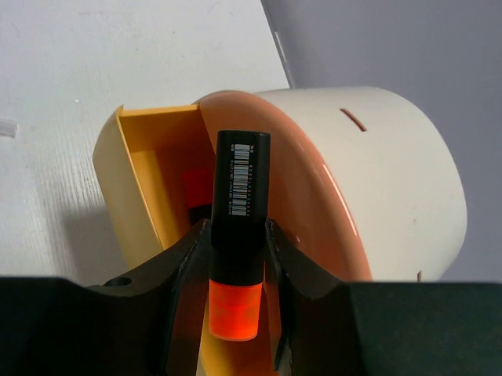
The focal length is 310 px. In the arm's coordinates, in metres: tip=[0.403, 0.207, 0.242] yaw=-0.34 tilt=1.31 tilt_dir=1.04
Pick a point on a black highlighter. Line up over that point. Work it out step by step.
Black highlighter: pixel (241, 180)
Going straight down, the gripper lands at: (238, 226)
Gap right in the picture ≈ -0.010 m
Gap up in the picture ≈ 0.017 m
Picture right, in the arm's axes = (cos(yaw), sin(yaw)) = (cos(-0.34), sin(-0.34)) = (0.943, -0.333)
Picture up, in the arm's axes = (-sin(yaw), cos(yaw)) = (0.333, 0.943)
Move = gap right · picture right + gap up · picture up = -0.010 · (0.943, -0.333) + 0.017 · (0.333, 0.943) = (-0.004, 0.019) m
Goal = tip + move = (0.403, 0.207) + (-0.004, 0.019) = (0.399, 0.226) m
Length of the move = √((-0.004)² + 0.019²) = 0.019 m
Lined up to begin with (within 0.02 m)? 0.019 < 0.02, so yes
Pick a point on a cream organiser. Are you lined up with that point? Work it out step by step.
Cream organiser: pixel (384, 150)
Going straight down, the gripper lands at: (238, 226)
Gap right in the picture ≈ 0.090 m
Gap up in the picture ≈ 0.058 m
Picture right, in the arm's axes = (cos(yaw), sin(yaw)) = (cos(-0.34), sin(-0.34)) = (0.943, -0.333)
Picture up, in the arm's axes = (-sin(yaw), cos(yaw)) = (0.333, 0.943)
Move = gap right · picture right + gap up · picture up = 0.090 · (0.943, -0.333) + 0.058 · (0.333, 0.943) = (0.104, 0.025) m
Goal = tip + move = (0.403, 0.207) + (0.104, 0.025) = (0.507, 0.232) m
Length of the move = √(0.104² + 0.025²) = 0.107 m
Lined up (within 0.02 m)? 0.107 ≥ 0.02, so no
